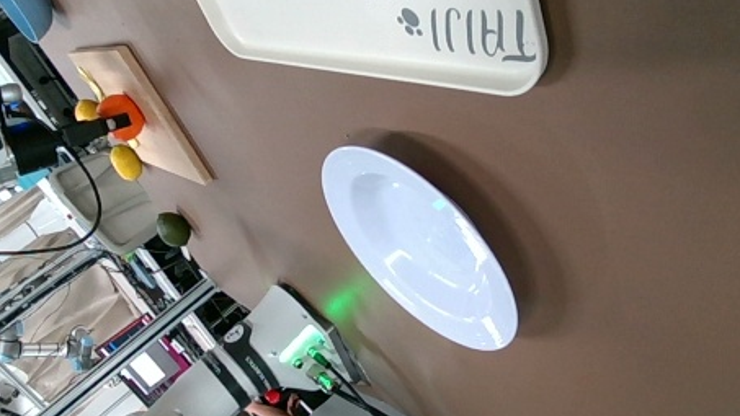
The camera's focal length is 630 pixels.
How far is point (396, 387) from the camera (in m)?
0.995
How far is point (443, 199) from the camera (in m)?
0.448
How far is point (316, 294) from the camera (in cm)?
99.4
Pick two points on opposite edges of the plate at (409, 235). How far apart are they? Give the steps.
True size: about 21.5 cm
Opposite edges: (328, 156), (512, 339)
Size in the image = sqrt((512 - 328)^2 + (339 - 156)^2) = 260 px
